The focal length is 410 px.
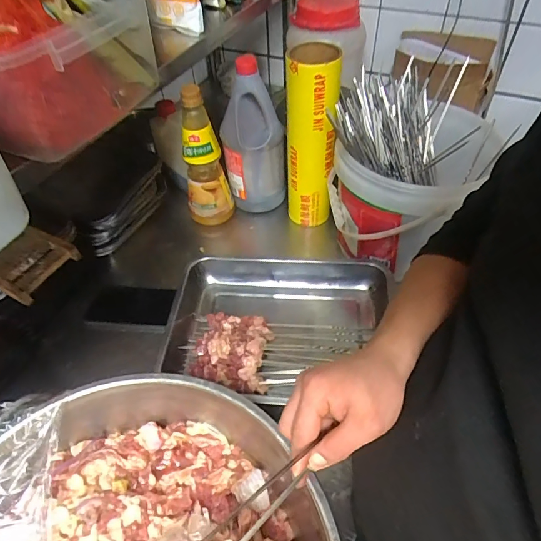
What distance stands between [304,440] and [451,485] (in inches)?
4.10

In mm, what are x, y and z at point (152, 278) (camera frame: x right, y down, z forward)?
(-224, 16, 774)

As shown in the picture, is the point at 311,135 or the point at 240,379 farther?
the point at 311,135

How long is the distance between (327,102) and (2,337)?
0.619 meters

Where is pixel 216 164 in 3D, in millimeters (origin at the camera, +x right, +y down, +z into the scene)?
(-102, -201, 771)

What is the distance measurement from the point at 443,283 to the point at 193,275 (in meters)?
0.461

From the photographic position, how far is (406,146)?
0.679 meters

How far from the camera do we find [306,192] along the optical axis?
2.562 feet

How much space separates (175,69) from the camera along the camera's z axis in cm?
71.8

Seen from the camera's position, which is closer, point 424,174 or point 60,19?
point 60,19

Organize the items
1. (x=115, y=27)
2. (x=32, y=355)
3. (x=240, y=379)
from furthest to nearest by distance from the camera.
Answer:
1. (x=32, y=355)
2. (x=240, y=379)
3. (x=115, y=27)

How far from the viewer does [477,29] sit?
87.2 centimetres

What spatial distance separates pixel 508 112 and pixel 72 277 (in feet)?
3.411

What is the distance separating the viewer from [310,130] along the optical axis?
71.6cm

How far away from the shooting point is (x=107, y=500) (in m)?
0.433

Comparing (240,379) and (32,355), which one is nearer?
(240,379)

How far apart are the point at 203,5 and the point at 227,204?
0.382 meters

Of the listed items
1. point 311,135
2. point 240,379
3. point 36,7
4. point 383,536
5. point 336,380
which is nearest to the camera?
point 336,380

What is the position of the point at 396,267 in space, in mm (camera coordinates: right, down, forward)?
(216, -6, 699)

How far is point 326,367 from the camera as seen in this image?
1.064 feet

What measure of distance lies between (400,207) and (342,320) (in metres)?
0.230

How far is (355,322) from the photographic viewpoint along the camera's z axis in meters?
0.716

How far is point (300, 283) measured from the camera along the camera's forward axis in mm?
740
